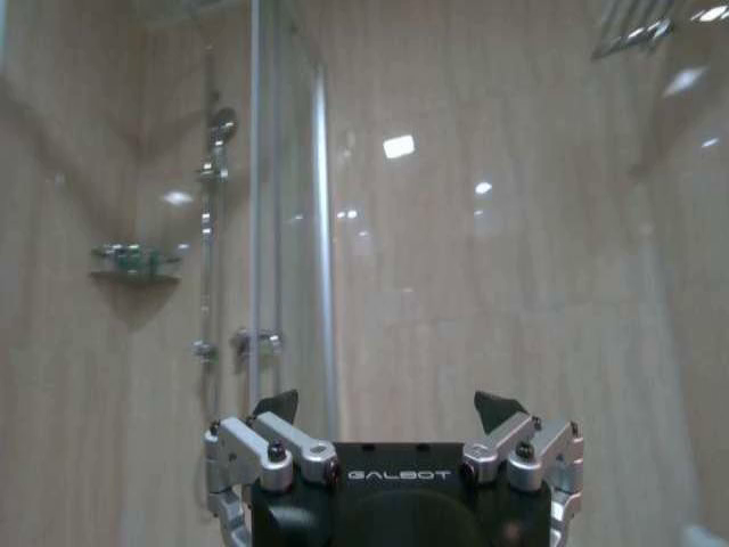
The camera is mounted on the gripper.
Less than 60 centimetres from the camera: is that where the point at <37, 266> is?

No.

What's farther from the viewpoint: the point at <324, 231> or the point at <677, 87>?

The point at <324, 231>.

Checking: how far is the point at <157, 473> from my camera right now? Round it.

136 centimetres.

Range to the point at <125, 129>? Round it.

153 centimetres.

Which is farther away in this picture, the point at <261, 123> or the point at <443, 101>?

The point at <443, 101>.

